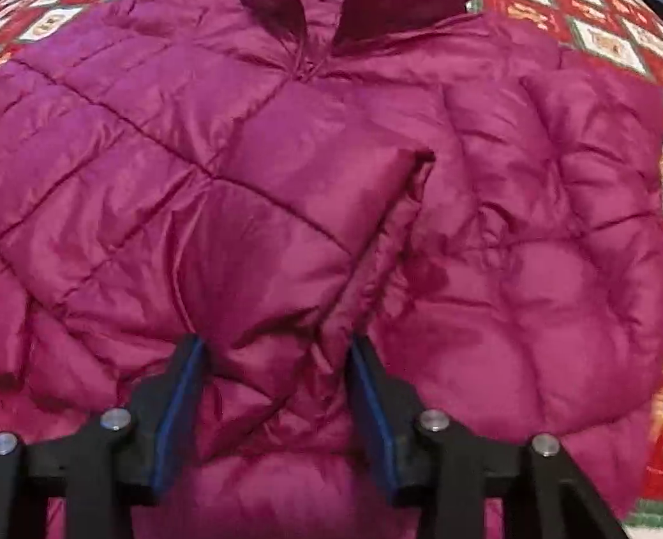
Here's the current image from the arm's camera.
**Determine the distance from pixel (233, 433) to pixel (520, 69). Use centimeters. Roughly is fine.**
22

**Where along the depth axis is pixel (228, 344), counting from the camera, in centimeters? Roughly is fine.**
10

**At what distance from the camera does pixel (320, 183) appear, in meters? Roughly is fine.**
0.10

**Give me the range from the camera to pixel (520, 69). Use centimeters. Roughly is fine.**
18

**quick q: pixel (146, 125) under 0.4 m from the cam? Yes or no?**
Yes.

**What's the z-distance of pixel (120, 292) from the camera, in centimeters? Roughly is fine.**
11

